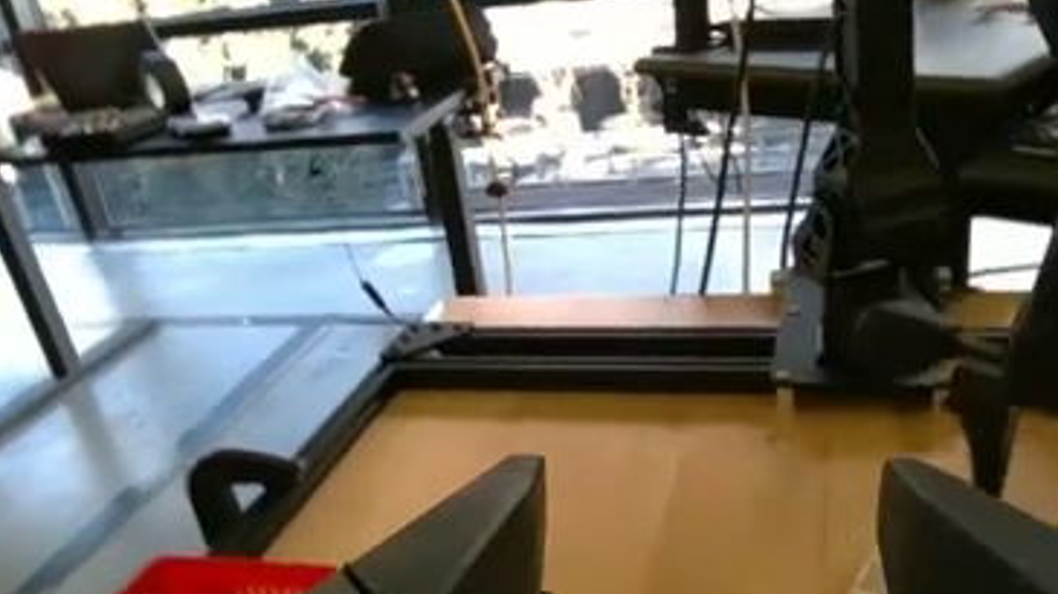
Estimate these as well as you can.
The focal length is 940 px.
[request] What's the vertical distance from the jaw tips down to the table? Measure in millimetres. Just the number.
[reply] 294
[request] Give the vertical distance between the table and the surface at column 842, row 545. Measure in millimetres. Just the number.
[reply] 0
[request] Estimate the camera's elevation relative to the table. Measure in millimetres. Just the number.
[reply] 363
